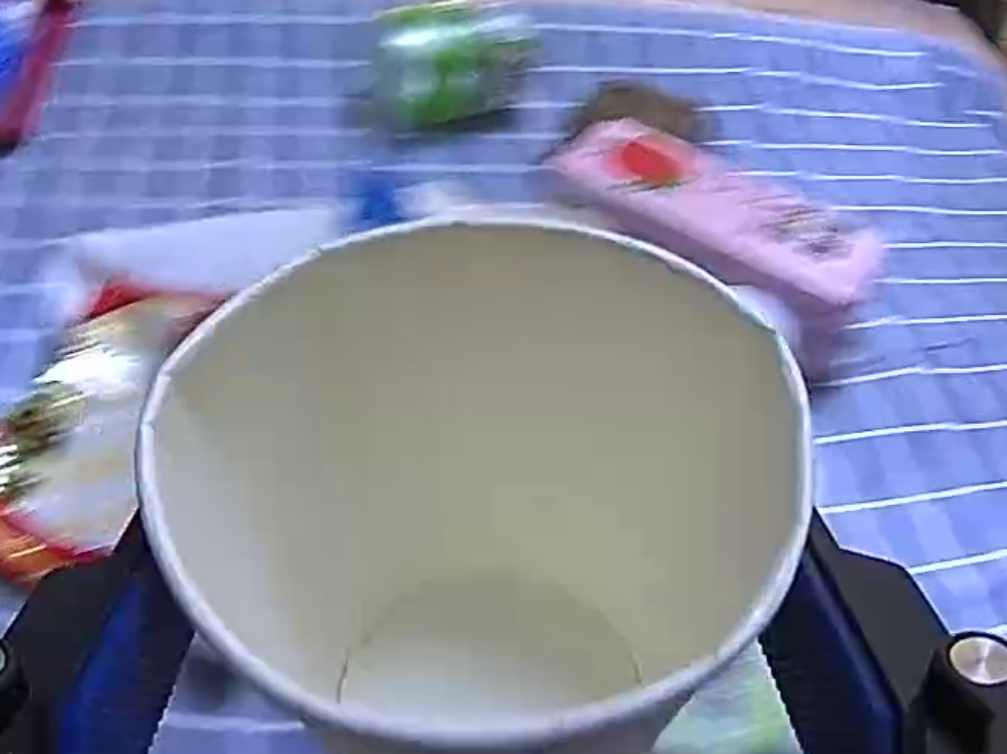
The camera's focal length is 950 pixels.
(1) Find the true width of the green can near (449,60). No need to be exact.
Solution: Approx. 7cm.
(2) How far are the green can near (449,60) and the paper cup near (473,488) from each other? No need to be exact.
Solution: Approx. 30cm.
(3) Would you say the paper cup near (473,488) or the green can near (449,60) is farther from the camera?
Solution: The green can.
